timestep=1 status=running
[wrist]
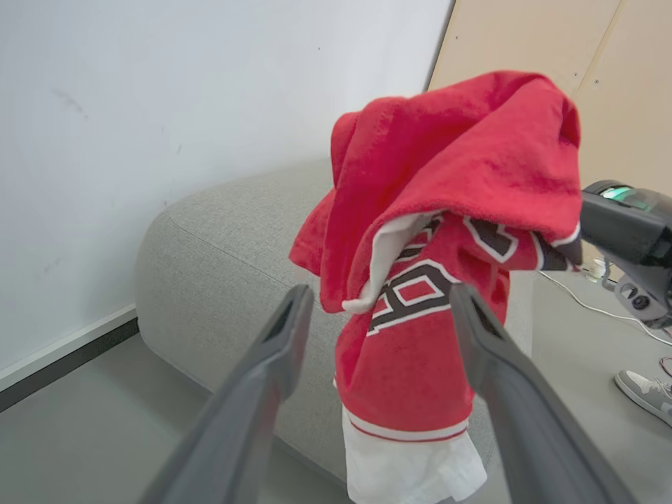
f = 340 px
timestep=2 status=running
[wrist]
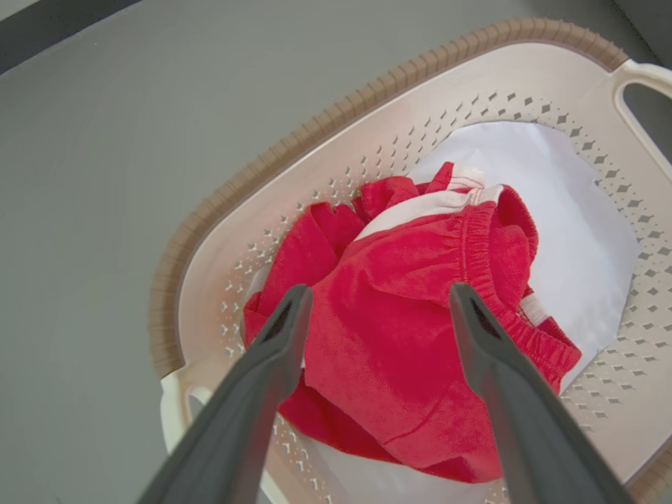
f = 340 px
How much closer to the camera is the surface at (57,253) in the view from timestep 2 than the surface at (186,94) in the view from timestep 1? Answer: 27cm
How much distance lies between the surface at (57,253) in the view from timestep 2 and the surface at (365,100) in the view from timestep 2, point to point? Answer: 31cm
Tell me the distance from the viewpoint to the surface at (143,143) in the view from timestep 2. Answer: 34cm
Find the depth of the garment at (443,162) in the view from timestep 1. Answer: 14cm
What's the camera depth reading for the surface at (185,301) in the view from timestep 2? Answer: 17cm
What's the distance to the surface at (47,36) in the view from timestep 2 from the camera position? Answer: 35cm
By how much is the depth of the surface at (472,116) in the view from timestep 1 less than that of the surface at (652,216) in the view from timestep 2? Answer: 5cm
